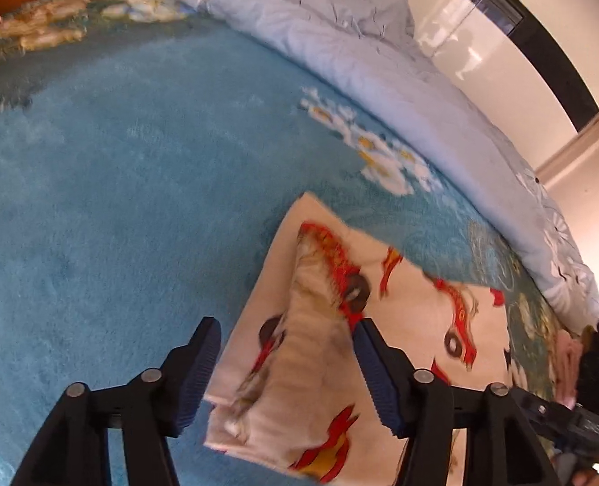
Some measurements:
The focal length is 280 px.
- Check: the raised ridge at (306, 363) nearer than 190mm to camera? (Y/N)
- Y
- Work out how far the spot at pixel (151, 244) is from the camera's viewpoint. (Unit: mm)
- 135mm
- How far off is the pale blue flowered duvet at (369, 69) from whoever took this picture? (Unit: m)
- 0.337m
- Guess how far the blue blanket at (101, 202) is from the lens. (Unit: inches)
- 5.1in
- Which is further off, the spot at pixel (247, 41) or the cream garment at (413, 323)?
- The spot at pixel (247, 41)
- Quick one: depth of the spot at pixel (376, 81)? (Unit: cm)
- 33.3cm
